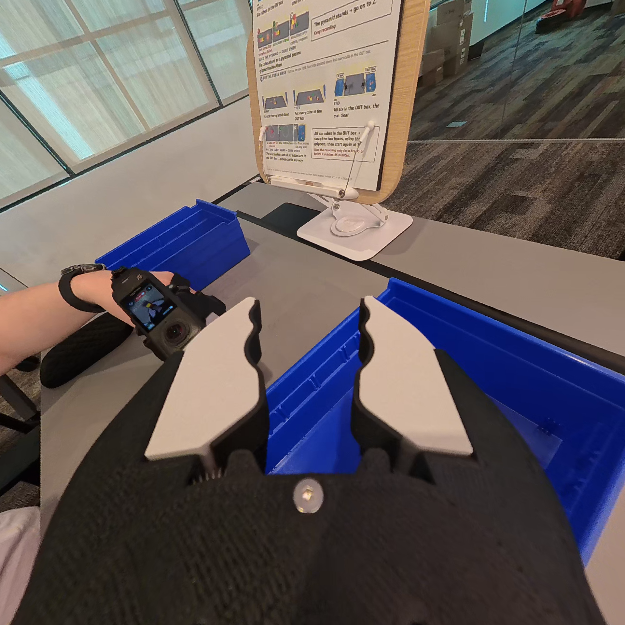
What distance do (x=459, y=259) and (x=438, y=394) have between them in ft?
1.399

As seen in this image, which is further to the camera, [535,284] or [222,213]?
[222,213]

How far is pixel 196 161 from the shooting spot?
271.6 centimetres

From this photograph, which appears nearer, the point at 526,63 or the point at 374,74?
the point at 374,74

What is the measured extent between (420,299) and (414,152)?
280.8cm

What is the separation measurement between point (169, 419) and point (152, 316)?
22.4 centimetres

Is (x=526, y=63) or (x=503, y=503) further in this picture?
(x=526, y=63)

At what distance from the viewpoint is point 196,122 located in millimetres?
2590

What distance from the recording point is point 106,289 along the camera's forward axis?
12.64 inches

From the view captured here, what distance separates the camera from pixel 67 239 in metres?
2.313

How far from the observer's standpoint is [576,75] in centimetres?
265.7

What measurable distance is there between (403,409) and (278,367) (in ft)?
1.092

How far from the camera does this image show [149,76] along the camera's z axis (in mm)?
2287

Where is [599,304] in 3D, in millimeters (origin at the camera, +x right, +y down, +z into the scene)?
(349, -9, 319)

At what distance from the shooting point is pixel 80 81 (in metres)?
2.057

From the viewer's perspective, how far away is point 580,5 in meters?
4.037

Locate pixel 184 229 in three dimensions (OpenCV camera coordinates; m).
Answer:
(-0.332, -0.217, 0.682)

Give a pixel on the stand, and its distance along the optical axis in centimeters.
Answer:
(355, 230), 55.4 centimeters
